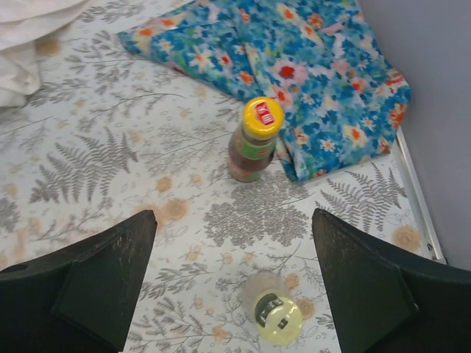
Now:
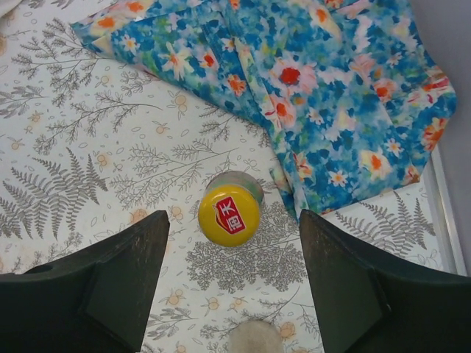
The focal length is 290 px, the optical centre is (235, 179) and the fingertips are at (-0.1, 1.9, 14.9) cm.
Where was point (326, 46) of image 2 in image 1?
[313, 51]
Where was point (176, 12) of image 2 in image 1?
[200, 25]
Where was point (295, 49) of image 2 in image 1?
[290, 53]
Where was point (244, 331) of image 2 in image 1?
[255, 283]
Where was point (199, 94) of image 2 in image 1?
[217, 84]
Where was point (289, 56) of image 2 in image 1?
[286, 58]
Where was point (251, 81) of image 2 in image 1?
[258, 74]
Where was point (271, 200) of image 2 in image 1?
[274, 169]
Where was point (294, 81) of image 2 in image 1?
[290, 76]
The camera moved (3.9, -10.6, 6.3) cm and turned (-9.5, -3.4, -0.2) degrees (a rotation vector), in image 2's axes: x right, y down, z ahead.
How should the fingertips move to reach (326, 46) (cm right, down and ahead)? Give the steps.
Match in image 1: (313, 51)
Lens distortion: small
Corrected for the turn = (313, 51) rotated by (9.5, 3.4, 0.2) degrees = (341, -15)
Shift in y = -15 - 46 = -61 px
Pixels from centre = -15 - 179 = -194 px
Depth = (focal length · move down - pixels from centre · move ahead) / shift = (290 · (-10.6) - (-194) · 6.3) / (-61) = (-3074 - (-1222.2)) / (-61) = -1851.8 / (-61) = 30.4 cm
Right of the camera ≈ 9.6 cm
Down from the camera ≈ -14.1 cm
From the fingertips = (right, down, depth) - fingertips = (9.6, -14.1, 30.4) - (-0.1, 1.9, 14.9) = (9.7, -16.0, 15.5) cm
Between the fingers? no
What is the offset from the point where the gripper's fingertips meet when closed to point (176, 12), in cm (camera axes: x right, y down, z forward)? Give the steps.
Match in image 1: (200, 25)
Lens distortion: small
Corrected for the turn = (200, 25) rotated by (9.5, 3.4, 0.2) degrees = (215, -42)
Shift in y = -42 - 12 = -54 px
Pixels from centre = -42 - 179 = -221 px
Depth = (focal length · move down - pixels from centre · move ahead) / shift = (290 · (-10.6) - (-221) · 6.3) / (-54) = (-3074 - (-1392.3)) / (-54) = -1681.7 / (-54) = 31.1 cm
Right of the camera ≈ -6.5 cm
Down from the camera ≈ -18.1 cm
From the fingertips = (right, down, depth) - fingertips = (-6.5, -18.1, 31.1) - (-0.1, 1.9, 14.9) = (-6.4, -20.0, 16.2) cm
Between the fingers? no
